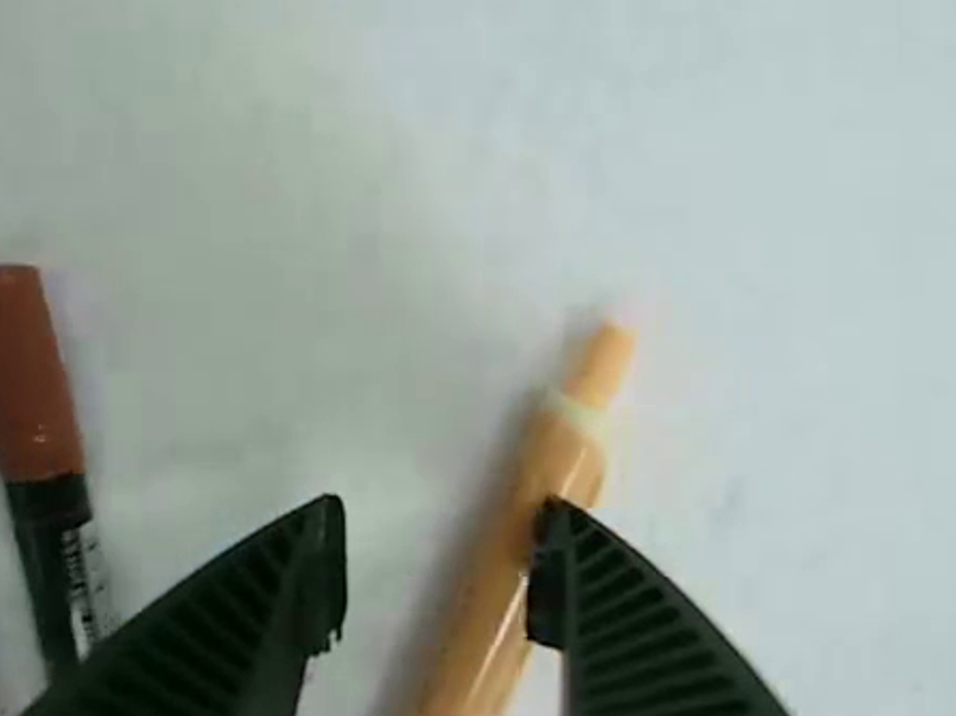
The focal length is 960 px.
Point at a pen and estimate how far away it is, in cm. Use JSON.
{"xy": [483, 650], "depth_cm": 17.1}
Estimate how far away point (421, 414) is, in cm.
16.6
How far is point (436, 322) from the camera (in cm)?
16.2
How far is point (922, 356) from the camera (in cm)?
17.1
